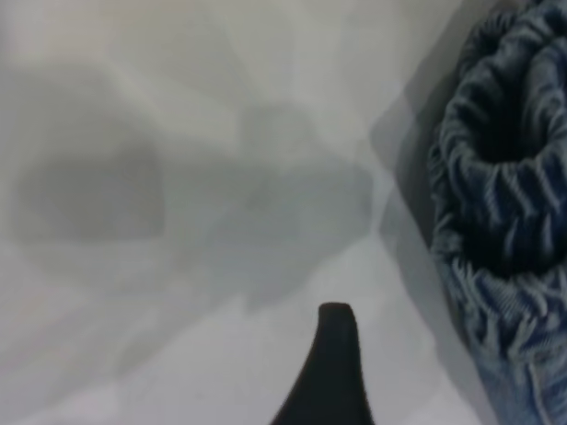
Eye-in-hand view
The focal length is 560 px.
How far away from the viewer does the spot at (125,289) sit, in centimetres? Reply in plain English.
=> Looking through the camera, the spot at (125,289) is about 13.6 cm away.
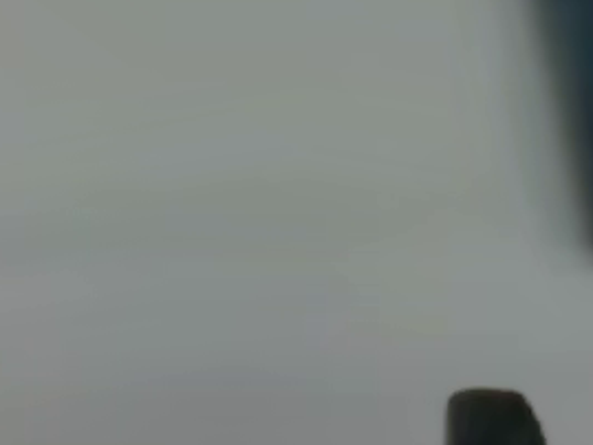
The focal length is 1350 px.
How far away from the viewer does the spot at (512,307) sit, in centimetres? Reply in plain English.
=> Looking through the camera, the spot at (512,307) is about 46.5 cm away.
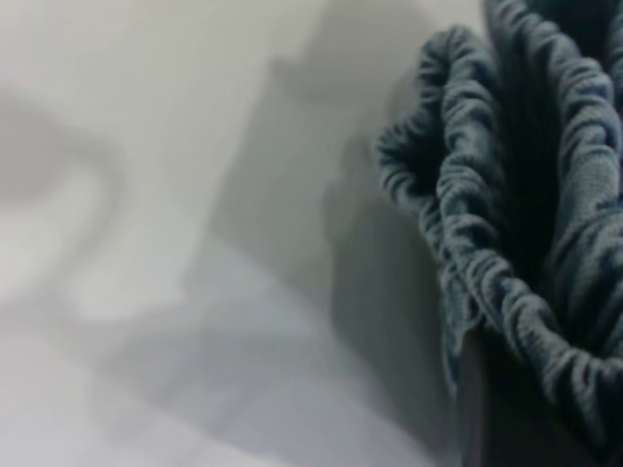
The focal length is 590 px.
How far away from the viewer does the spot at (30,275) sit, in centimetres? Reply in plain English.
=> Looking through the camera, the spot at (30,275) is about 12.5 cm away.
